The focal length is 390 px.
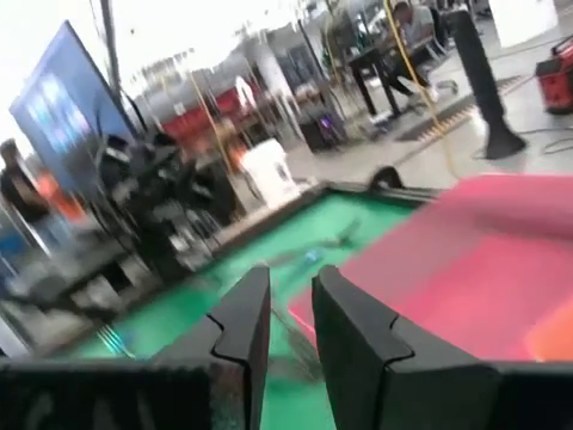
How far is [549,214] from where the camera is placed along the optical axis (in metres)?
0.371

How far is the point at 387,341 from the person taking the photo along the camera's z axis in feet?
0.215

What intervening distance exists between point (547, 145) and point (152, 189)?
283.5 centimetres

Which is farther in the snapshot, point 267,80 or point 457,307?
point 267,80

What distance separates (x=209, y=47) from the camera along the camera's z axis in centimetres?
398.9

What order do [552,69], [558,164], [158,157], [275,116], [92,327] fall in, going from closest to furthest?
[158,157] → [92,327] → [558,164] → [552,69] → [275,116]

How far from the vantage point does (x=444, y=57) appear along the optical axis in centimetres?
436.4

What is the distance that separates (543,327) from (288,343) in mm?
251

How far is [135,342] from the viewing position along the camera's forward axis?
594 mm

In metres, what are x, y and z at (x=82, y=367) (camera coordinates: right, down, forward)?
(-0.019, 0.014, 0.035)

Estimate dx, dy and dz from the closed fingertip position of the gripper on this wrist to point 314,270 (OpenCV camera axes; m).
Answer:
(0.036, 0.059, 0.438)

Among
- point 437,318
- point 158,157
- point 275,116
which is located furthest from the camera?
point 275,116

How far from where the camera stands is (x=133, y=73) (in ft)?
12.440

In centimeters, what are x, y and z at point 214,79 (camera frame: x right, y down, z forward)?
(-77.6, -144.1, 406.0)

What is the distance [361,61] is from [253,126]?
1.396 metres

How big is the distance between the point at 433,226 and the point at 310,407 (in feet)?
0.737

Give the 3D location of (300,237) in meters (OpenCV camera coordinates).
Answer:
(0.022, 0.039, 0.691)

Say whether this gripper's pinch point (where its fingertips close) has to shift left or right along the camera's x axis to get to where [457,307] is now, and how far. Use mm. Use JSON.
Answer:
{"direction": "right", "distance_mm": 149}

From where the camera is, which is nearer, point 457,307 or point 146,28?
point 457,307

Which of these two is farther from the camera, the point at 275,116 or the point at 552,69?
the point at 275,116

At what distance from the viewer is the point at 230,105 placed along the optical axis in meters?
4.159

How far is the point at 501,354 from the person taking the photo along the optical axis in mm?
290

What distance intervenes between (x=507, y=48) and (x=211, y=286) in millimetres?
5014

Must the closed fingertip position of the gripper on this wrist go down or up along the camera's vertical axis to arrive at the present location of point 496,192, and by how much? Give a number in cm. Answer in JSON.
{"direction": "up", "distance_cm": 4.1}

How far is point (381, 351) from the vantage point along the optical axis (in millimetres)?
62

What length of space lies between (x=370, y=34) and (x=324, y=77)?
2.199 feet

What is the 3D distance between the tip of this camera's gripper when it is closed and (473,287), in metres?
0.313
